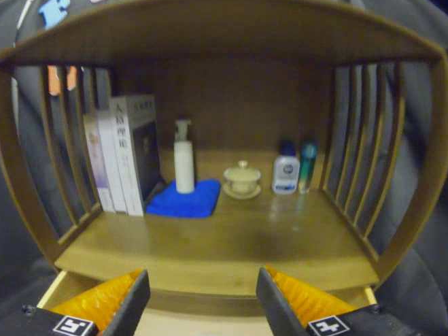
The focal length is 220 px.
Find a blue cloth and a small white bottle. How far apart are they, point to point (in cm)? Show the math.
Blue cloth: at (175, 205), depth: about 45.0 cm
Small white bottle: at (286, 164), depth: about 47.2 cm
Gap across the image: about 26.7 cm
Depth gap = 47.2 - 45.0 = 2.2 cm
Distance = sqrt(gap across the image^2 + depth gap^2) = sqrt(26.7^2 + 2.2^2) = 26.8 cm
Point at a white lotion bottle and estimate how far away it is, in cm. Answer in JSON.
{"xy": [183, 157], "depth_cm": 49.0}
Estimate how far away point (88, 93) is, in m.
0.371
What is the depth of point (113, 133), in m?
0.361
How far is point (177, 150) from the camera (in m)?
0.488
